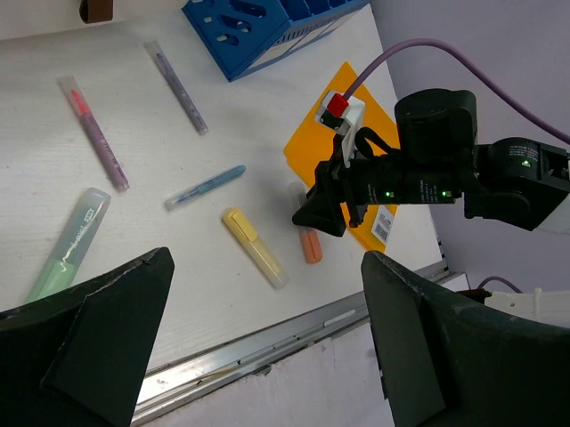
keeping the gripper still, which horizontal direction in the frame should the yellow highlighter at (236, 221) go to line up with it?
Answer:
right
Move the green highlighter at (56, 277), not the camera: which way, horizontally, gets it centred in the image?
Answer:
right
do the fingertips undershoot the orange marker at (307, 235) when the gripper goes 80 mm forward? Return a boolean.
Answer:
true
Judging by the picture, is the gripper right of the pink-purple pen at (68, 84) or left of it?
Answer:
right
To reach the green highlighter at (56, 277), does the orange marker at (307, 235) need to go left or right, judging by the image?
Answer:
left
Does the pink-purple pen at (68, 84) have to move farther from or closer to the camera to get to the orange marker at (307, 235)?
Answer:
farther
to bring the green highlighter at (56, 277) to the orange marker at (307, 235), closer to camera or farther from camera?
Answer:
farther
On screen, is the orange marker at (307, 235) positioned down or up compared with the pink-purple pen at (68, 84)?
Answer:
down
